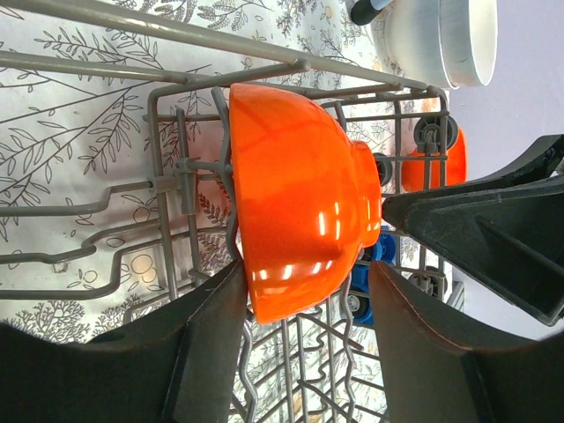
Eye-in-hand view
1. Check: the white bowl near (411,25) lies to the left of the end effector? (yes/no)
No.
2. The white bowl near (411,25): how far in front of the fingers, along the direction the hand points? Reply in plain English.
10.8 inches forward.
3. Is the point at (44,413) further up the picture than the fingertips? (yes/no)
No.
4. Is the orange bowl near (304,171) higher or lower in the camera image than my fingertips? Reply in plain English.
The orange bowl near (304,171) is higher in the camera image.
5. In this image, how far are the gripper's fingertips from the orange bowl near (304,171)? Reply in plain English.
That's about 1.5 inches.
